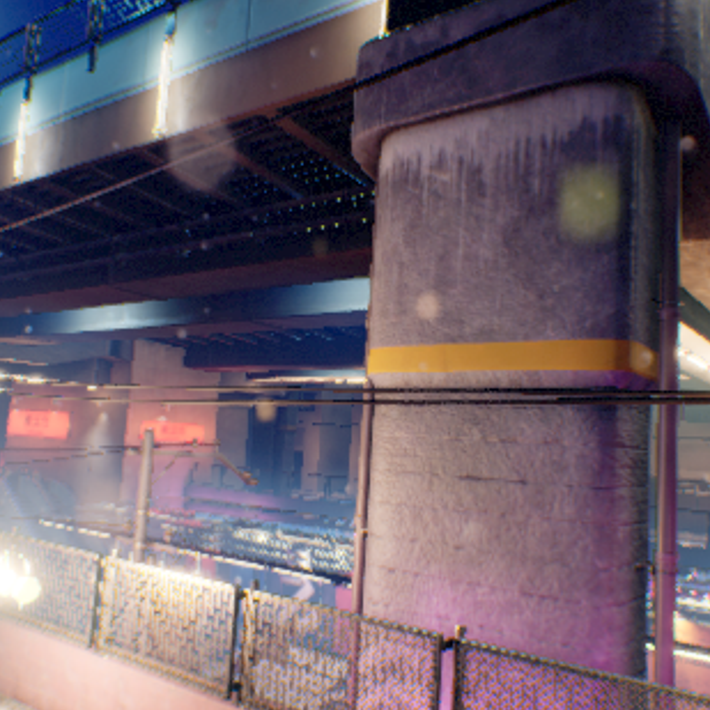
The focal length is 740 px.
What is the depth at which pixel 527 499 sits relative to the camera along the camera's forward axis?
7888 millimetres

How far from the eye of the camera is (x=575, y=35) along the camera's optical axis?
8151 millimetres

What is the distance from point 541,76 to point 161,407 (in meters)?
36.0

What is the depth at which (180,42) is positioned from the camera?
45.0 ft

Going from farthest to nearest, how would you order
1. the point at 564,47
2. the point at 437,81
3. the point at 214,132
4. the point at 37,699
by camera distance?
the point at 214,132
the point at 37,699
the point at 437,81
the point at 564,47

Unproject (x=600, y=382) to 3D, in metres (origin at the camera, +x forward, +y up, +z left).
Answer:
(7.64, -0.28, -2.52)

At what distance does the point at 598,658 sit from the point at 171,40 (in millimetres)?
12528

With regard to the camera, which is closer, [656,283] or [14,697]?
[656,283]

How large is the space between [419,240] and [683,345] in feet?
29.3

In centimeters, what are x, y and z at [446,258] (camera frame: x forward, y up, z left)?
(882, 115, -109)

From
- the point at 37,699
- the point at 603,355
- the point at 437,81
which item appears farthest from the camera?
the point at 37,699

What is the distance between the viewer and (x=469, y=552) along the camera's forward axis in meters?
8.19

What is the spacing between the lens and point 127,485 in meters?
39.3

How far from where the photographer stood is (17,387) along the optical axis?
46.7 metres

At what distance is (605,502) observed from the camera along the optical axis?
7.49 metres

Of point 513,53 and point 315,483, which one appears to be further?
point 315,483

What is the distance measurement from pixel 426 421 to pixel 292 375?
36.4m

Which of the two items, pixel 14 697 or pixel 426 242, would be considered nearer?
pixel 426 242

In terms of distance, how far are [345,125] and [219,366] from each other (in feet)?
95.6

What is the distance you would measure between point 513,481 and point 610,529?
3.56ft

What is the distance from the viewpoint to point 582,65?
26.4 ft

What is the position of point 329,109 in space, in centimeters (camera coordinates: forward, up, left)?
(1260, 419, 45)

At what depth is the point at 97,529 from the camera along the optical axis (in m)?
24.5
